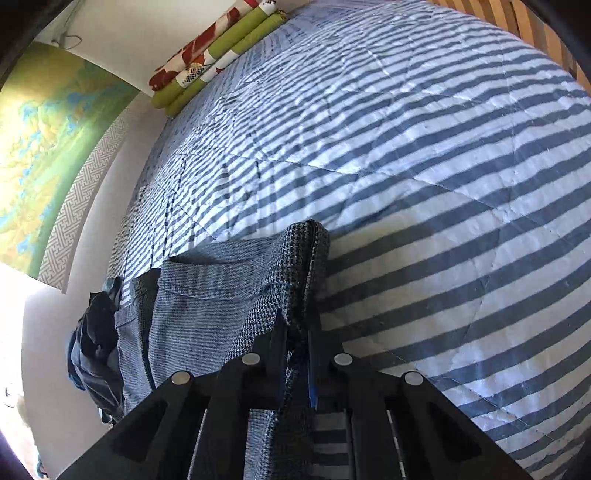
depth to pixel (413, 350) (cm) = 9.5
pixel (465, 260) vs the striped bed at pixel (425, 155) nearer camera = pixel (465, 260)
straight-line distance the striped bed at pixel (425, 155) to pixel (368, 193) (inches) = 1.9
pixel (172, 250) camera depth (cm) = 29.3
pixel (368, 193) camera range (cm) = 13.7
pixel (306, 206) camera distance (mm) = 164
